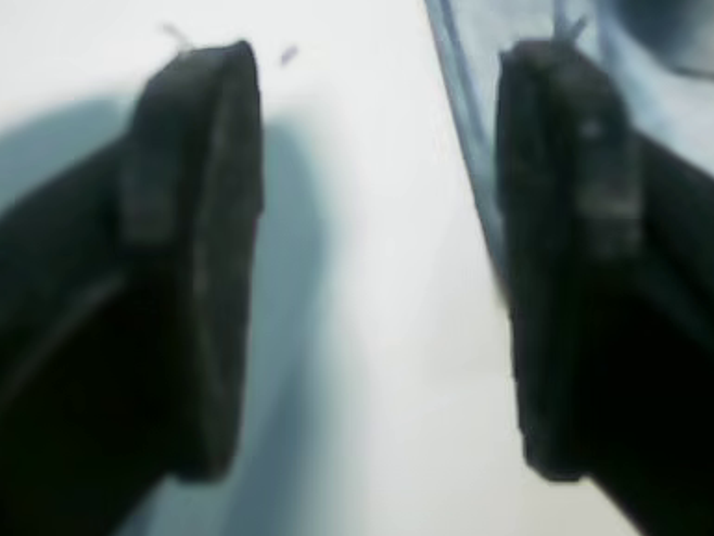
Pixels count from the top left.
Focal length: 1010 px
The camera is separated from pixel <675, 19> by 0.17 metres.
The distance from the camera to pixel <473, 403> is 0.16 metres.
Measured point to point, pixel <675, 19> and pixel <446, 290> are 0.06 metres apart.
The distance separating pixel <368, 492> and pixel <466, 28> is roughly 0.08 metres.
The distance between the lens and pixel <277, 167> is 0.15 metres.
